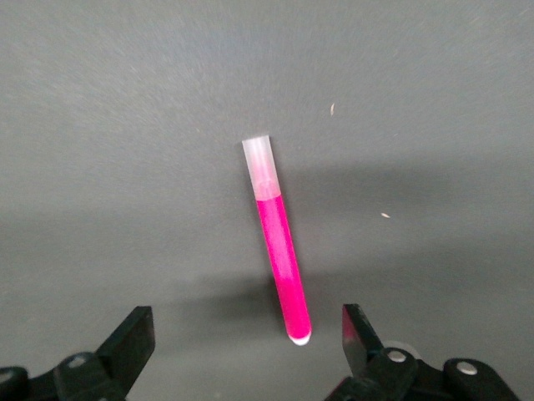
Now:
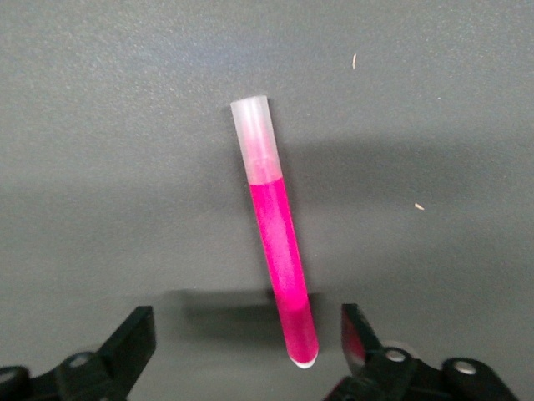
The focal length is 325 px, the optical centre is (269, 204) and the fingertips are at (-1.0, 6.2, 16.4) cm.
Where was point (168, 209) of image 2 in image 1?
[193, 220]
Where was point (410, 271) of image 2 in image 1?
[381, 265]
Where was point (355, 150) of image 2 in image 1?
[335, 173]
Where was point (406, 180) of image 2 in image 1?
[375, 195]
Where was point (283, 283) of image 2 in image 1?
[282, 275]
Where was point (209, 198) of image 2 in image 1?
[224, 211]
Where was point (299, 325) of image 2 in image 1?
[295, 309]
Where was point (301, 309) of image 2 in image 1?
[297, 297]
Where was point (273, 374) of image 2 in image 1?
[274, 351]
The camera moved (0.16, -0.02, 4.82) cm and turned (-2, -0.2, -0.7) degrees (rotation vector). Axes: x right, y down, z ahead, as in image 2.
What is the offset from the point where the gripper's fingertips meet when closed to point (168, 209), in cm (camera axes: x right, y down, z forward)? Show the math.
Same point in image 1: (193, 220)
Lens distortion: small
Corrected for the turn = (193, 220) rotated by (2, 0.2, 0.7) degrees = (194, 208)
Disparity in x = 194 - 168 = 26 px
Pixels from centre = 194 - 269 = -75 px
Depth = (focal length * move right - pixels from centre * move ahead) / disparity = (325 * 0.16 - (-75) * 4.82) / 26 = (52 - (-361.5)) / 26 = 413.5 / 26 = 15.9 cm
Right of the camera = (x - centre x) * depth / focal length = (168 - 269) * 15.9 / 325 = -4.9 cm
Down from the camera = (y - centre y) * depth / focal length = (209 - 204) * 15.9 / 325 = 0.2 cm
Offset = (right, down, depth) - fingertips = (-4.9, 0.2, 15.9) - (-1.0, 6.2, 16.4) = (-3.9, -6.0, -0.5) cm
Between the fingers? no
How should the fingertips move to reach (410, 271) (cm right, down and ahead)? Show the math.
Same point in image 1: (381, 265)
Lens distortion: small
Corrected for the turn = (381, 265) rotated by (2, 0.2, 0.7) degrees = (381, 255)
Disparity in x = 381 - 410 = -29 px
Pixels from centre = 381 - 269 = 112 px
Depth = (focal length * move right - pixels from centre * move ahead) / disparity = (325 * 0.16 - 112 * 4.82) / (-29) = (52 - 539.84) / (-29) = -487.84 / (-29) = 16.8 cm
Right of the camera = (x - centre x) * depth / focal length = (410 - 269) * 16.8 / 325 = 7.3 cm
Down from the camera = (y - centre y) * depth / focal length = (271 - 204) * 16.8 / 325 = 3.5 cm
Offset = (right, down, depth) - fingertips = (7.3, 3.5, 16.8) - (-1.0, 6.2, 16.4) = (8.3, -2.7, 0.4) cm
Between the fingers? no
